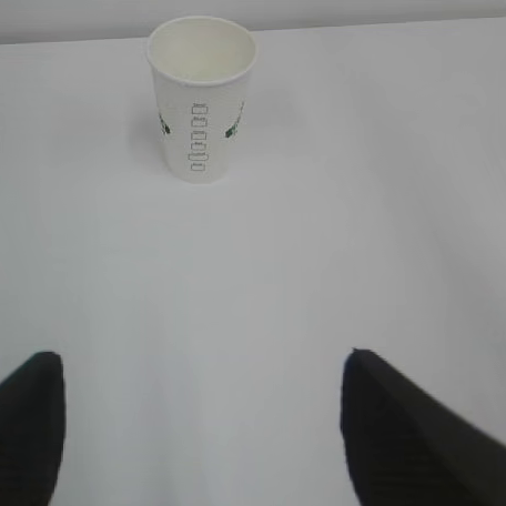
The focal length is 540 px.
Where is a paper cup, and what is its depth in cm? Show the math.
Position in the image: (201, 99)
Endpoints: (155, 100), (244, 100)
Size in the image = 244 − 155 = 89 px
True size ≈ 6.9 cm
Depth = focal length × true size ÷ size in the image = 540 × 6.9 ÷ 89 = 41.9 cm
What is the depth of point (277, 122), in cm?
54.1
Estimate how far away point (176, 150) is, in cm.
46.1
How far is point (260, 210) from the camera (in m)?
0.470
